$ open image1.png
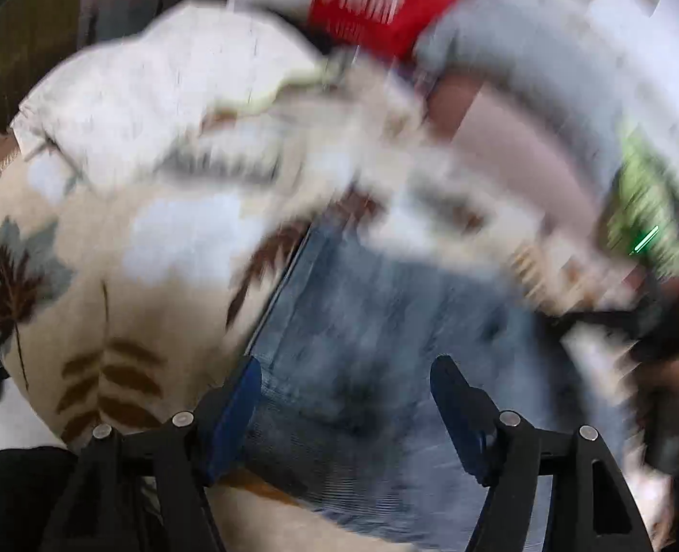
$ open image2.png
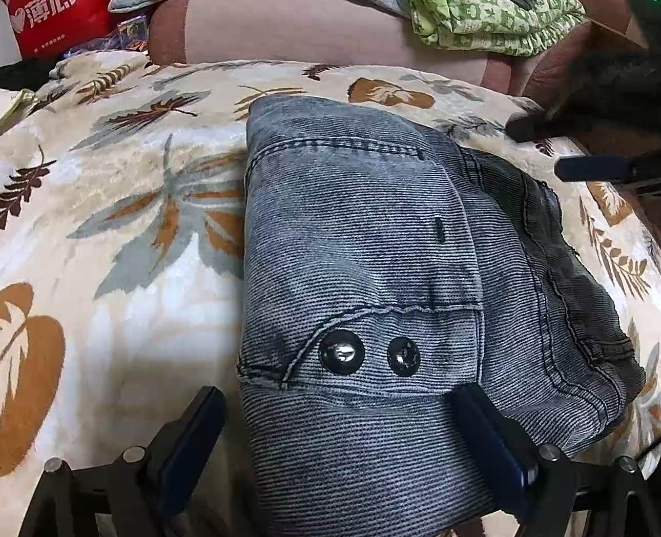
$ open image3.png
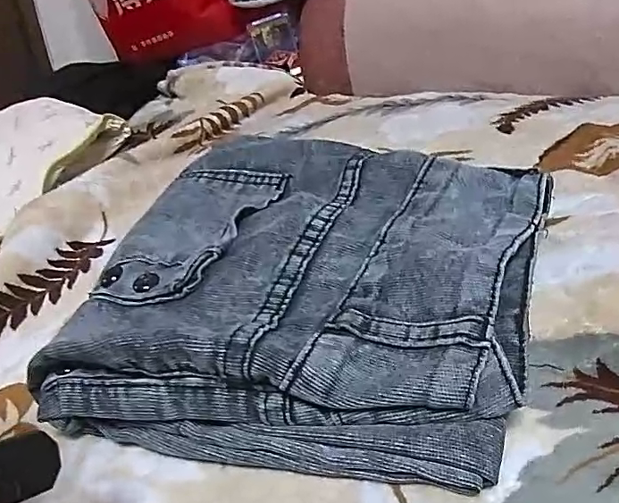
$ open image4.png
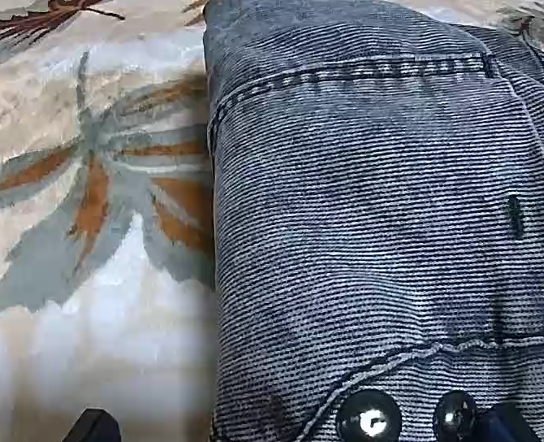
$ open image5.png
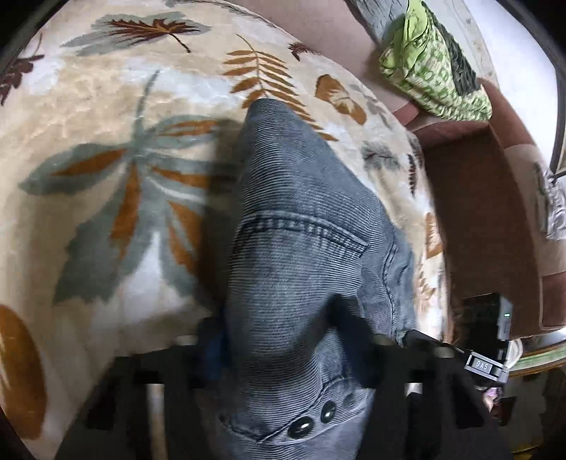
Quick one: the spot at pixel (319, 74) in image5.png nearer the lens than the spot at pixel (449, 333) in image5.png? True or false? True.
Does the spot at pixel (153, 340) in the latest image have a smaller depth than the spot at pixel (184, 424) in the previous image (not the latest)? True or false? True.
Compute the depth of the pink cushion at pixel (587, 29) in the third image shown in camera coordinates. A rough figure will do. 530 millimetres.
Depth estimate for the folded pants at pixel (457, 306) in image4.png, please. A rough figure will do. 103 millimetres.
